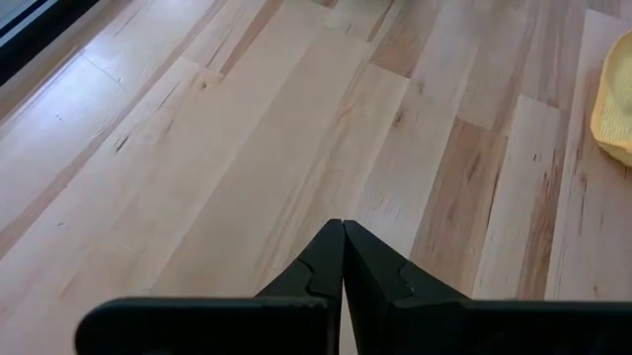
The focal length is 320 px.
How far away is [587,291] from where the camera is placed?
0.657 ft

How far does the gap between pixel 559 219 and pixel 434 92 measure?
0.128m

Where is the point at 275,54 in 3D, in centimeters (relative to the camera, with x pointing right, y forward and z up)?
(-3.5, 26.0, 10.3)

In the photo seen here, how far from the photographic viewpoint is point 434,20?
0.290m

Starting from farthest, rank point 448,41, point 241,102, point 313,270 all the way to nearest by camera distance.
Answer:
point 448,41 > point 241,102 > point 313,270

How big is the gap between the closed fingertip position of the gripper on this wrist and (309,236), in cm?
9.5

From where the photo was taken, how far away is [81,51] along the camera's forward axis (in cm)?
24.6

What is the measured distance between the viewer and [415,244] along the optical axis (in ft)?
0.672

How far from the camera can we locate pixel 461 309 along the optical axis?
3.6 centimetres

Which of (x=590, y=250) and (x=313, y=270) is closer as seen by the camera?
(x=313, y=270)

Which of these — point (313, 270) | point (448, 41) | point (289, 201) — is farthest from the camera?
point (448, 41)

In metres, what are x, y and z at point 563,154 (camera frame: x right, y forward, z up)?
(0.187, 0.241, 0.020)

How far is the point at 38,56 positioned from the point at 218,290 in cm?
22.9

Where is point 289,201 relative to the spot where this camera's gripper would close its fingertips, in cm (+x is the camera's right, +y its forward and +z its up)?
(-2.9, 10.1, 0.5)

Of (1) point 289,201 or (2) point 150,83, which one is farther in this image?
(2) point 150,83

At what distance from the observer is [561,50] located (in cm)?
28.6

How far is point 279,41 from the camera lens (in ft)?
0.870

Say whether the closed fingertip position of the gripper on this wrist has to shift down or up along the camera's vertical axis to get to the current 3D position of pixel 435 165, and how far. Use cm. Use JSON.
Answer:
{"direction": "up", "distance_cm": 3.0}

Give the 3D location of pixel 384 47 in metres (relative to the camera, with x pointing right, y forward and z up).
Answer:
(0.056, 0.272, 0.113)

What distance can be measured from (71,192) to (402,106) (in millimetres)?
237

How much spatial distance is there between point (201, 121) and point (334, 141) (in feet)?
0.316

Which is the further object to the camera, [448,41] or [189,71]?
[448,41]

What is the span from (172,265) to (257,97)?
5.18 inches

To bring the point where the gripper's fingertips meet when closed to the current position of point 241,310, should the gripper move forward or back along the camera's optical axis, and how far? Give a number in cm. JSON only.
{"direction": "back", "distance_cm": 7.4}

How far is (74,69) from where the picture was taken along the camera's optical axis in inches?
9.42

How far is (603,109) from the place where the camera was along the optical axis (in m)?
0.248

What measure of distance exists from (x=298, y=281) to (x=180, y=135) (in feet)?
0.629
